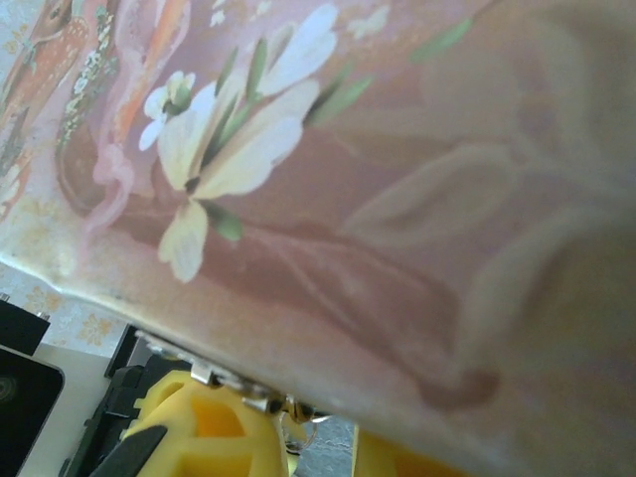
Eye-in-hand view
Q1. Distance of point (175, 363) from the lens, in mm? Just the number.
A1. 157

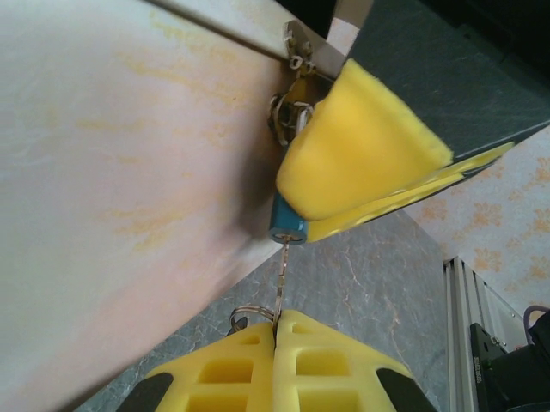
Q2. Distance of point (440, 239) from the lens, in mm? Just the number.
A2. 684

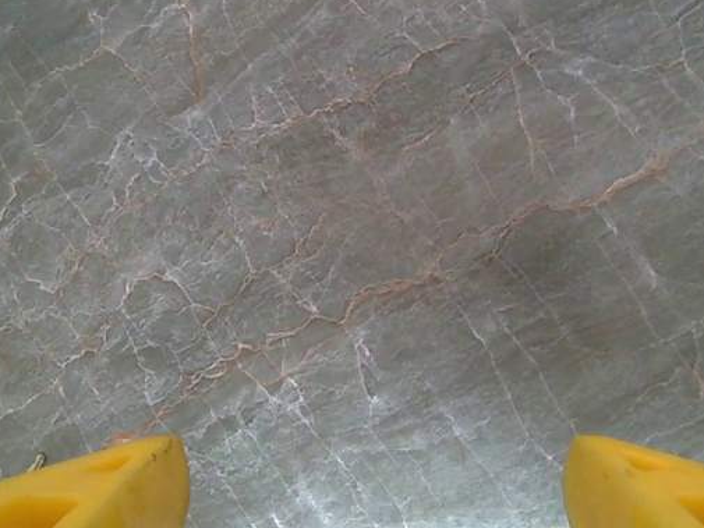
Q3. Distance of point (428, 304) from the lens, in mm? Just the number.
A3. 148

